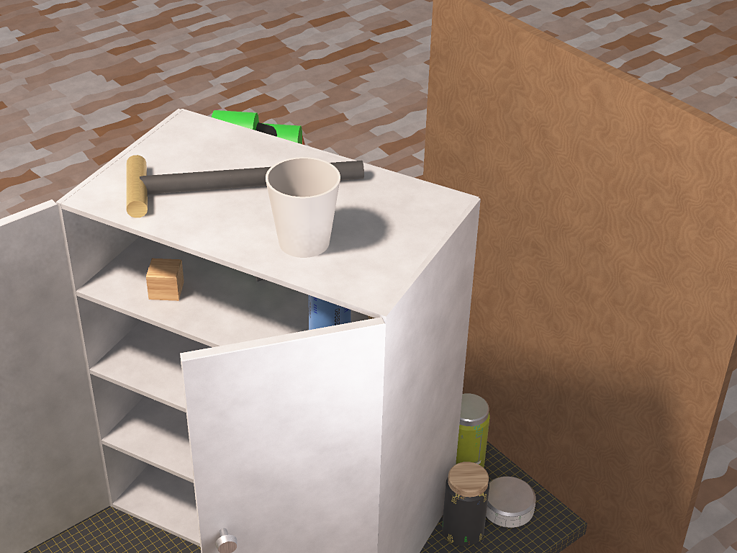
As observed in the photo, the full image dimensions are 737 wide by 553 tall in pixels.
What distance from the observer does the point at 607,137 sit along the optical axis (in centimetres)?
193.6

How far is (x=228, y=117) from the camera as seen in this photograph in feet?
6.482

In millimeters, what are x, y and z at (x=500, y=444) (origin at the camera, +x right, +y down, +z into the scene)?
(286, 363, 2543)

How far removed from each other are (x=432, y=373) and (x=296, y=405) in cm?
27.6

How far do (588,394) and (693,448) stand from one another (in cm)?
24.4

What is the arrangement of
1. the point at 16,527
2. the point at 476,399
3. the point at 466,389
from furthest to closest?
1. the point at 466,389
2. the point at 476,399
3. the point at 16,527

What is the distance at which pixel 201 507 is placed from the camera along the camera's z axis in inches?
57.18

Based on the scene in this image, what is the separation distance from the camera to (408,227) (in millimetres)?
1508

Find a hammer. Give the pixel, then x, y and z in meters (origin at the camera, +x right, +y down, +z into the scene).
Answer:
(202, 181), at (-0.218, -0.125, 1.547)

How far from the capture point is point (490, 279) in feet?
7.684

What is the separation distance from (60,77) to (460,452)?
296.9 centimetres

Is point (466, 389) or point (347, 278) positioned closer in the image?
point (347, 278)

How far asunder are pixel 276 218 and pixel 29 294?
1.273ft

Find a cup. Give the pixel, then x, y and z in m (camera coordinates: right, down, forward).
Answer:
(303, 214), at (-0.078, -0.074, 1.400)

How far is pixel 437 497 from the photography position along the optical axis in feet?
6.018

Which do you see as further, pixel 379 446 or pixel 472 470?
pixel 472 470

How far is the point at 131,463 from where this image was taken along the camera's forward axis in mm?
1910

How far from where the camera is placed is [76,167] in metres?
3.892

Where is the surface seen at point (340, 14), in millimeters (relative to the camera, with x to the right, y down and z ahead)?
(-114, -1075, 4833)
